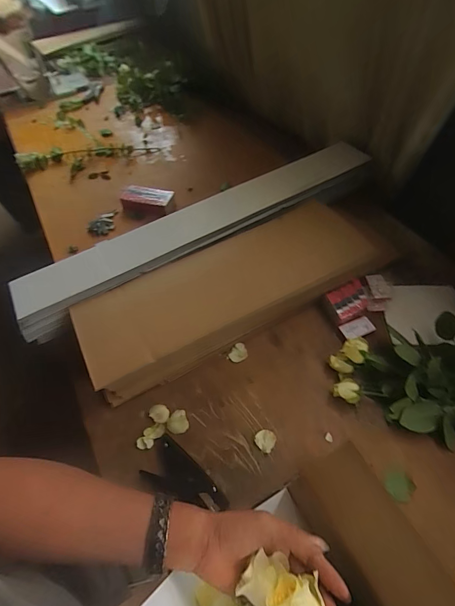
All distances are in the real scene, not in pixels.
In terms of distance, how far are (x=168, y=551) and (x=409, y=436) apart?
448mm

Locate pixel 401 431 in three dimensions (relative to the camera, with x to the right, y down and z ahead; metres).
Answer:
(0.305, 0.225, 0.588)

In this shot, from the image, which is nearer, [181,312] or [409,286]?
[181,312]

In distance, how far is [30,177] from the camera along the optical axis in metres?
1.056

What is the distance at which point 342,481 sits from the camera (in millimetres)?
406

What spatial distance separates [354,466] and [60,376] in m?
1.817

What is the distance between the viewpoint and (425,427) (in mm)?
580

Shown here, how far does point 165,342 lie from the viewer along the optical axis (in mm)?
629

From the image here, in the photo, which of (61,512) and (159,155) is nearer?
(61,512)

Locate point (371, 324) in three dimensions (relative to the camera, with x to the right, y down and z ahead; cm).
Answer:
(30.8, 4.5, 71.2)

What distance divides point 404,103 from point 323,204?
33.3cm

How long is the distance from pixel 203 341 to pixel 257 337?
0.130 m

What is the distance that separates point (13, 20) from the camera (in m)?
1.294

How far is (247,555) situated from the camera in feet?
1.130

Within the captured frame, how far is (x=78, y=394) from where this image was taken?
25.48 inches

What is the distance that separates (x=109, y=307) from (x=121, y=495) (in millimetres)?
400

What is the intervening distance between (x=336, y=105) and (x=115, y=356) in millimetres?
1224

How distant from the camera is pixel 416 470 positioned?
0.557 m

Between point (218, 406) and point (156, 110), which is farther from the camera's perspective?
point (156, 110)

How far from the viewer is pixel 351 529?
1.276 feet

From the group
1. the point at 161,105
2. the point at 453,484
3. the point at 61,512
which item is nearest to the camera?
the point at 61,512

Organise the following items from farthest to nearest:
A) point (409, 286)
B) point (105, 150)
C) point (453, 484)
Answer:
point (105, 150), point (409, 286), point (453, 484)

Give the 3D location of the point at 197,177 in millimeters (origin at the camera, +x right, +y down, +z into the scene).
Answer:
(-106, -447, 1162)
